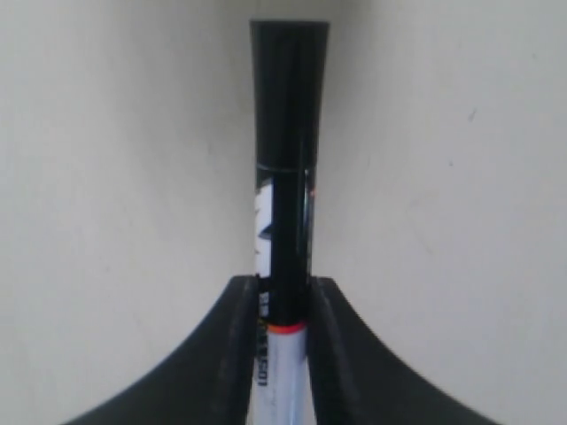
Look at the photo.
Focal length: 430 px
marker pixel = (287, 134)
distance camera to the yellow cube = no yellow cube visible
